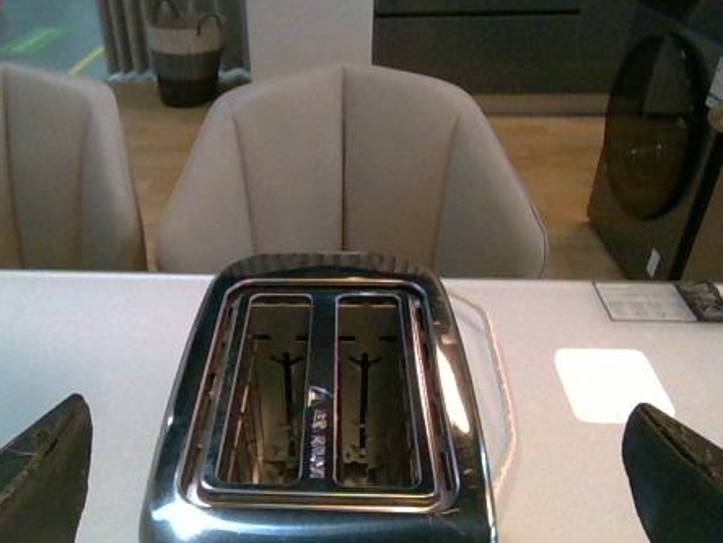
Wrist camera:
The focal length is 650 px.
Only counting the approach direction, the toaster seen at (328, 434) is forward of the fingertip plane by 15.0 centimetres.
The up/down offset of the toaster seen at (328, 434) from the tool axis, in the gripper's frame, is 14.6 centimetres down.
